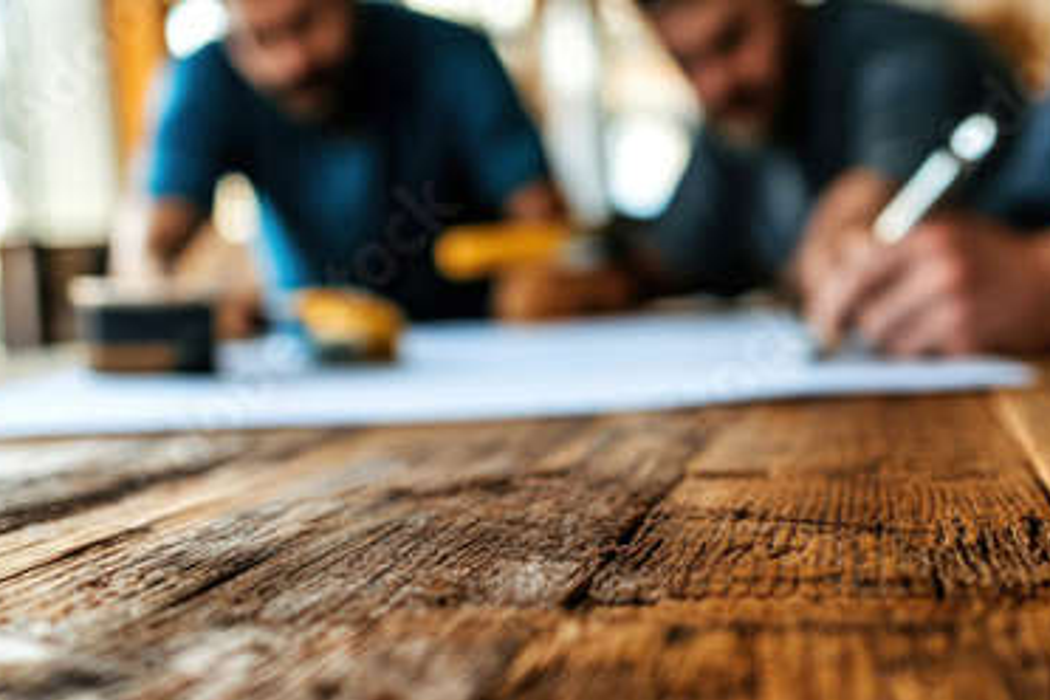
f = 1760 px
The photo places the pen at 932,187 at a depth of 0.816 meters.
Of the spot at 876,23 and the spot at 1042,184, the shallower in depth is the spot at 1042,184.
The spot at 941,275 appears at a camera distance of 0.756 meters.
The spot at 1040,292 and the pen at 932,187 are 0.086 meters apart.
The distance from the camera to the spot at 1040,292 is 0.763 meters.
